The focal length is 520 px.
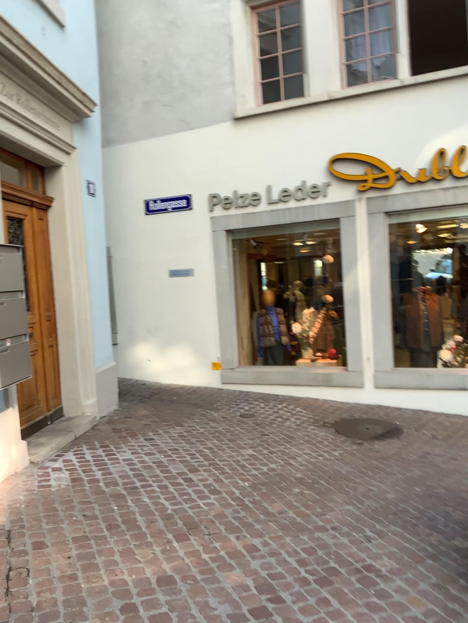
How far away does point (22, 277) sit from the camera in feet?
11.8

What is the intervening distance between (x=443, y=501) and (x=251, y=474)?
1.41 m

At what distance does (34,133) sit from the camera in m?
4.35

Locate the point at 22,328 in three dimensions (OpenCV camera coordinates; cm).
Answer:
(-145, 13, 356)

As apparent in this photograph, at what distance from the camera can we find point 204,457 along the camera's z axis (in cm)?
438

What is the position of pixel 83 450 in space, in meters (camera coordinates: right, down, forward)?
(-1.27, 1.17, 4.35)

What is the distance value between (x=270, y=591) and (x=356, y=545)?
2.39 ft

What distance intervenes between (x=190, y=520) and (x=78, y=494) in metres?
0.84

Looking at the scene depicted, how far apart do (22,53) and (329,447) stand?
4.23 m

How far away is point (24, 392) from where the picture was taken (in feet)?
14.9

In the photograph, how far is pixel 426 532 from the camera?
3227 mm

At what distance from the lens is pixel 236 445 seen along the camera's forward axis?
4770 mm

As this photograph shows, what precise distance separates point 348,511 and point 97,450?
6.93 ft

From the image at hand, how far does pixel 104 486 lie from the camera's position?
11.9 ft

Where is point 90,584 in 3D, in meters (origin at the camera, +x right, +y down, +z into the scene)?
(-0.69, 1.31, 2.48)

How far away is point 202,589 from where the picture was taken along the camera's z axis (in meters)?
2.49

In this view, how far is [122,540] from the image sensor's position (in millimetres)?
2912
